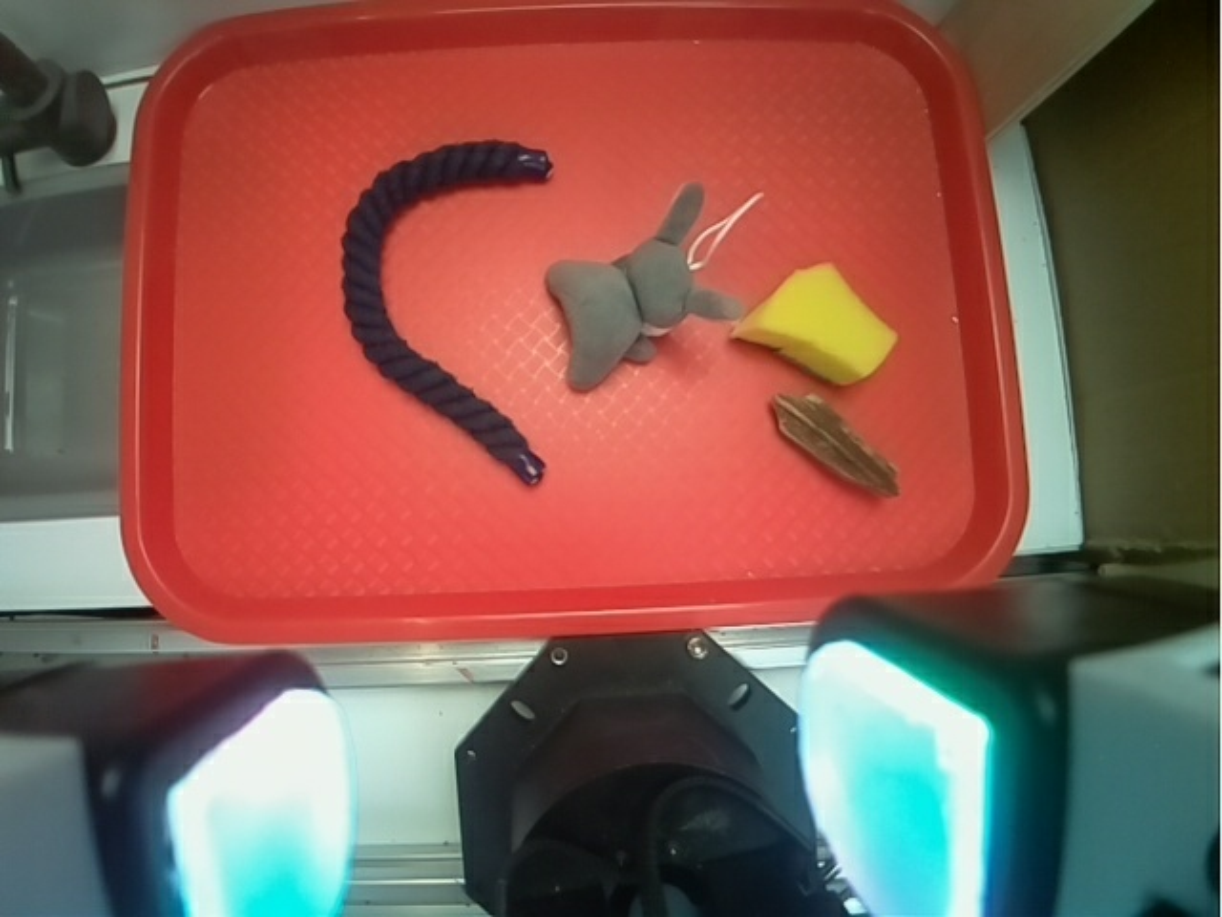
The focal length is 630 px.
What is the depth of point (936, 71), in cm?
29.3
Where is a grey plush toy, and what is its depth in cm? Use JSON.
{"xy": [621, 304], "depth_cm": 26.1}
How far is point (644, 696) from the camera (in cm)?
25.8
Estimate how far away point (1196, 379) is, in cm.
23.0
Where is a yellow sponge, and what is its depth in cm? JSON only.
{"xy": [812, 319], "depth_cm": 26.8}
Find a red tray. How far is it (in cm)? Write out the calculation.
Location: (302, 507)
Edges: (125, 329), (1007, 305)
Apparent size = √((1007 − 125)² + (329 − 305)²) = 882 px
Physical size ≈ 40.8 cm
Distance from the camera = focal length × physical size / apparent size = 630 × 40.8 / 882 = 29.1 cm
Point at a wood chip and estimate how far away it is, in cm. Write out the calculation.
Location: (808, 421)
Edges: (776, 396), (898, 494)
Apparent size = √((898 − 776)² + (494 − 396)²) = 156 px
Physical size ≈ 7.0 cm
Distance from the camera = focal length × physical size / apparent size = 630 × 7.0 / 156 = 28.3 cm
